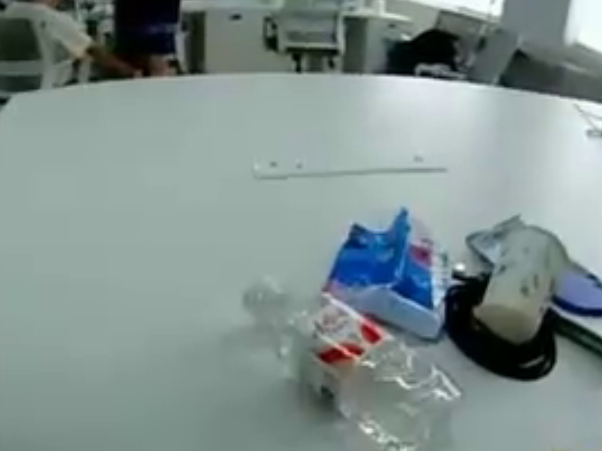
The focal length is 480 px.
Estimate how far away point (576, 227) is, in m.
0.556
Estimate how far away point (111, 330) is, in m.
0.364
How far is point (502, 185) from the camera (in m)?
0.646
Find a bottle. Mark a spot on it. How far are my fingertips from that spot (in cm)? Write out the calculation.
Where the fingertips would meet: at (256, 450), depth ≈ 12.4 cm
Bottle: at (385, 387), depth ≈ 27.4 cm
Forward = object depth − fingertip depth = 27.4 − 12.4 = 15.0 cm
Right of the fingertips ≈ 7.4 cm
Down from the fingertips ≈ 2.2 cm
Straight-line distance = √(forward² + right² + down²) = √(15.0² + 7.4² + 2.2²) = 16.9 cm
